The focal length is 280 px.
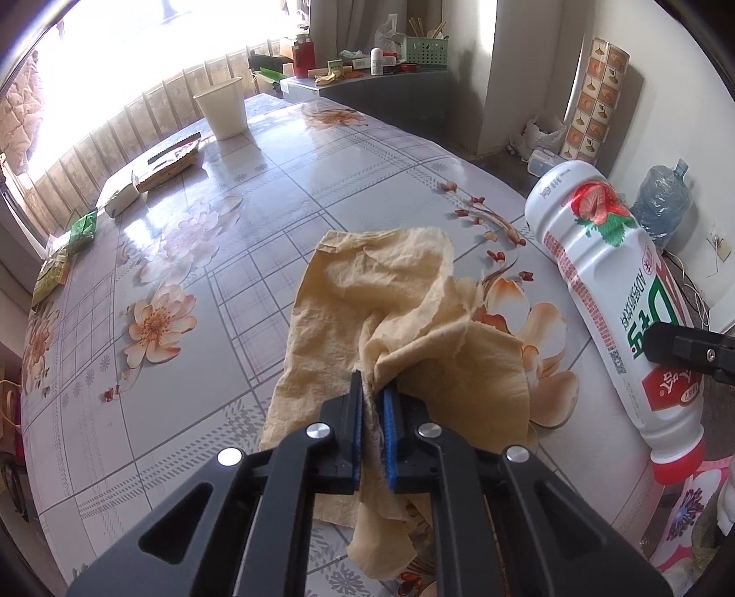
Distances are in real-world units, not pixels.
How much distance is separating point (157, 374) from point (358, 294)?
0.454 feet

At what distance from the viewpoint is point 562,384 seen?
0.120 m

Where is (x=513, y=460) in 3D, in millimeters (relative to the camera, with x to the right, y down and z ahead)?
(39, 41, 60)

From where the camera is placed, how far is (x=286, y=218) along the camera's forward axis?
0.652ft

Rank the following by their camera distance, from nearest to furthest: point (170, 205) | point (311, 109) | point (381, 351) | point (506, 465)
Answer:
1. point (506, 465)
2. point (381, 351)
3. point (170, 205)
4. point (311, 109)

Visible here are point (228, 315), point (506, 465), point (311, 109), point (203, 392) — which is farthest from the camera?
point (311, 109)

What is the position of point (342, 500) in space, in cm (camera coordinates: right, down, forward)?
(-1.1, 8.4, 10.3)

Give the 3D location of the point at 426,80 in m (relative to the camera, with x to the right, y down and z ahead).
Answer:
(0.214, -0.822, 0.752)

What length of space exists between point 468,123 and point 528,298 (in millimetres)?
1229

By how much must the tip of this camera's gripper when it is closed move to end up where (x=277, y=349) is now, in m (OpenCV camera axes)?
(-0.048, -0.013, 0.014)

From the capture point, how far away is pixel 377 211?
7.66 inches

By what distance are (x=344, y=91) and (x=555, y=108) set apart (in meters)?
1.197

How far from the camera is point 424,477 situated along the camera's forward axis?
0.063 m

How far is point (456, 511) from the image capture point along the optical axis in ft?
0.156

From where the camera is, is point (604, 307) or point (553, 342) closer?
point (604, 307)

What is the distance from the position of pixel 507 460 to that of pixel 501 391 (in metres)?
0.051

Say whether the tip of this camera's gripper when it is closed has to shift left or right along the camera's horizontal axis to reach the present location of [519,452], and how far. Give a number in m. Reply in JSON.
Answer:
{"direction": "right", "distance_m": 0.042}

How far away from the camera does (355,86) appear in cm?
66.4

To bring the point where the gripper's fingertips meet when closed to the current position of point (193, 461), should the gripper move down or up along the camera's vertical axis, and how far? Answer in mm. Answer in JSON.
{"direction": "down", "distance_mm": 46}

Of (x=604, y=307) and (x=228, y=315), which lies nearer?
(x=604, y=307)

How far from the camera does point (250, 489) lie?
0.059 meters

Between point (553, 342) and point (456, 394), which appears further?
point (553, 342)

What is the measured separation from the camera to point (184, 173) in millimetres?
274

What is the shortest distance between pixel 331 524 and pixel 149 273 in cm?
22.7

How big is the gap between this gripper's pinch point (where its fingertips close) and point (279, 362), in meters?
0.047

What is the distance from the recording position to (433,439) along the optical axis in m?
0.072

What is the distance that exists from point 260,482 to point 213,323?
121 mm
